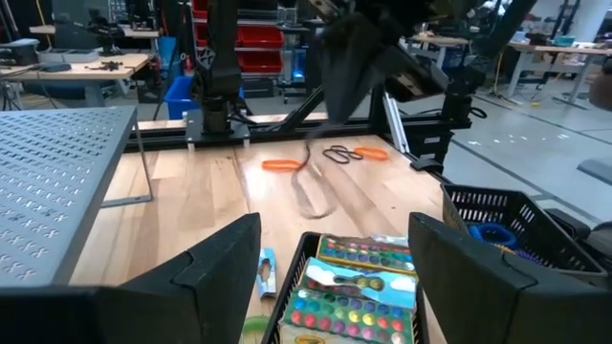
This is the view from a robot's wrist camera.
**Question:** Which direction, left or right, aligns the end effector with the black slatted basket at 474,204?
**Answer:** right

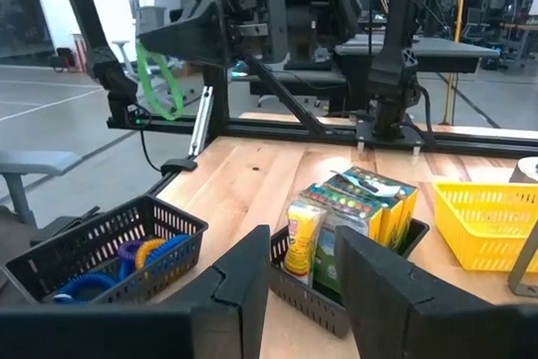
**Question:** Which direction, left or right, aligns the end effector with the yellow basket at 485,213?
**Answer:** right

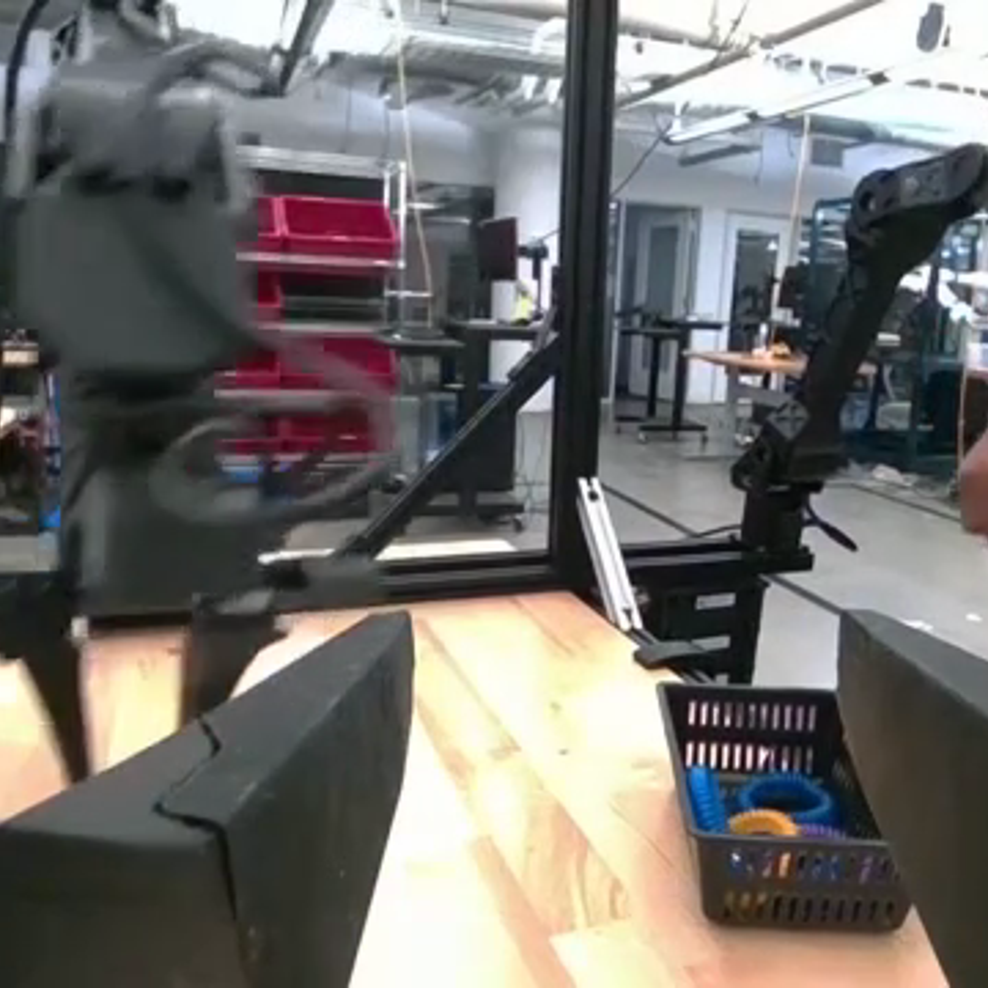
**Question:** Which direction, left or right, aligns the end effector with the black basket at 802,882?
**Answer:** right

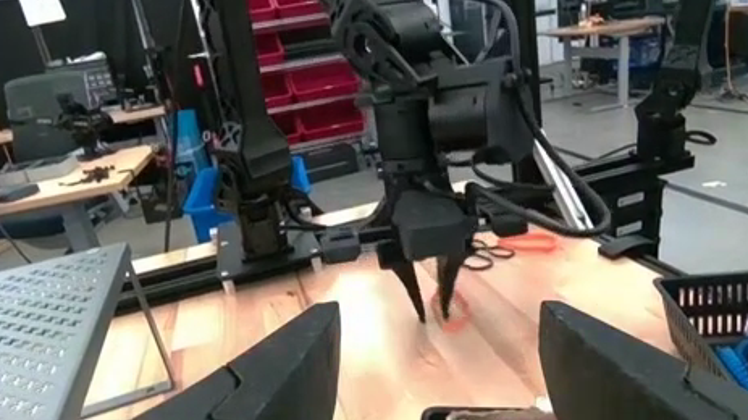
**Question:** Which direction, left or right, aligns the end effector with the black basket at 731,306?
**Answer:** right

